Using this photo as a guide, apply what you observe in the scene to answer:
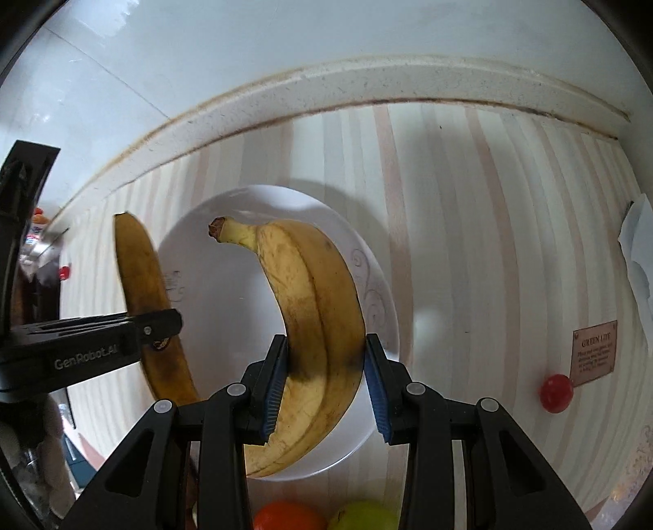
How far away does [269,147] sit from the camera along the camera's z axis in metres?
0.201

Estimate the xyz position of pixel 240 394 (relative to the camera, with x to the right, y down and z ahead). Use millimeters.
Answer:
(-27, 38, 72)

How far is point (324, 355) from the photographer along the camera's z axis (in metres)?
0.097

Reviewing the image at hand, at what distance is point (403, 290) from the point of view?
0.523 feet

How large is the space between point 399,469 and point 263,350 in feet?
0.452

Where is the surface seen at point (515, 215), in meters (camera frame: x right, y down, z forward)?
(0.142, -0.046, 0.144)

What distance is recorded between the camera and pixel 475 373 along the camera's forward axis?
0.139 m

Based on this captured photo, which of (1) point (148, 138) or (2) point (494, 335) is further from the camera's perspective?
(1) point (148, 138)

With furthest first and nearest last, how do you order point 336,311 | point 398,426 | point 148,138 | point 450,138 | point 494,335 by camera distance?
1. point 148,138
2. point 450,138
3. point 494,335
4. point 336,311
5. point 398,426

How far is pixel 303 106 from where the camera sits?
190 mm

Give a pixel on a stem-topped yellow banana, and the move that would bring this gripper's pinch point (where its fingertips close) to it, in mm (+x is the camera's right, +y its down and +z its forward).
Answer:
(314, 310), offset (-5, -23, -30)

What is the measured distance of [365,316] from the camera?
13.8 centimetres

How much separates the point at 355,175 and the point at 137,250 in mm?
165

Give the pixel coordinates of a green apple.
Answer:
[365,516]

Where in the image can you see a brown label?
(594, 353)

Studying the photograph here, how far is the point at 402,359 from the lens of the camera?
154 mm

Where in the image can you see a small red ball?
(555, 394)

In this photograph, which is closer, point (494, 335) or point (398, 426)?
point (398, 426)

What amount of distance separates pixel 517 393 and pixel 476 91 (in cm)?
25.0

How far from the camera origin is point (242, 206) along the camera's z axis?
0.169 m

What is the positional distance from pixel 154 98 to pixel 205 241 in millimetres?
158
